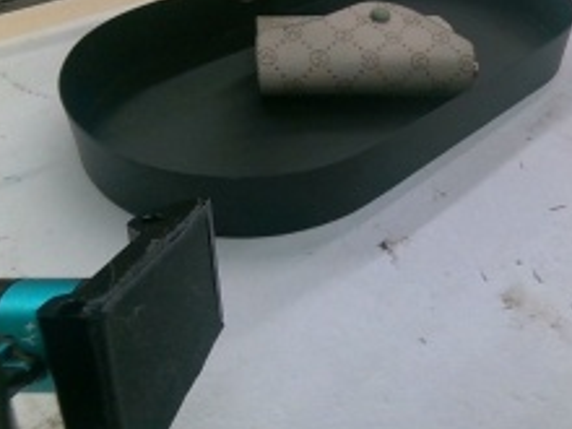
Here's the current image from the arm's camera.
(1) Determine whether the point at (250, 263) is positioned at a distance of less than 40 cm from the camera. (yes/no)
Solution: yes
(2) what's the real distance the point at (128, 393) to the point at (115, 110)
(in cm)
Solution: Approximately 23.1 cm.
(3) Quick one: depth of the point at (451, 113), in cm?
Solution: Depth: 24.3 cm.
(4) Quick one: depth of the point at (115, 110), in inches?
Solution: The point at (115, 110) sits about 11.3 in away.
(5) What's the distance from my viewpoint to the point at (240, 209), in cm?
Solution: I'd estimate 21.1 cm.
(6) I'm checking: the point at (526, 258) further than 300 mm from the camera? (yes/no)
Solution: no
